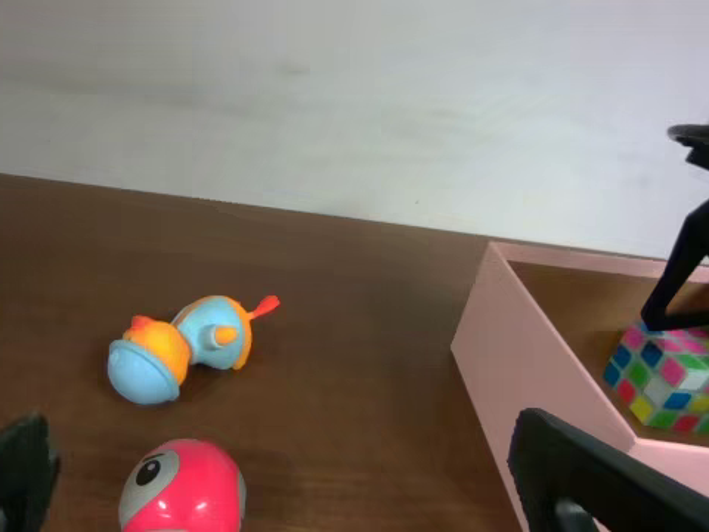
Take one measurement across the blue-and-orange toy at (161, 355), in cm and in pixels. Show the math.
Real size ≈ 9.8 cm
Edges: (109, 370), (251, 331)
Size in pixels = √((251 - 109)² + (370 - 331)²) = 147 px
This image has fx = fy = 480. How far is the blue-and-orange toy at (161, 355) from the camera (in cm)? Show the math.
Depth = focal length × real size / size in pixels = 480 × 9.8 / 147 = 32.0 cm
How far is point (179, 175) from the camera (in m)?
0.62
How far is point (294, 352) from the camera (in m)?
0.39
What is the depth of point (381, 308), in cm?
45.5
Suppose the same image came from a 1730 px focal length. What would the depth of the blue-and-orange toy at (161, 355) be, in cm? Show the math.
Depth = focal length × real size / size in pixels = 1730 × 9.8 / 147 = 115.3 cm
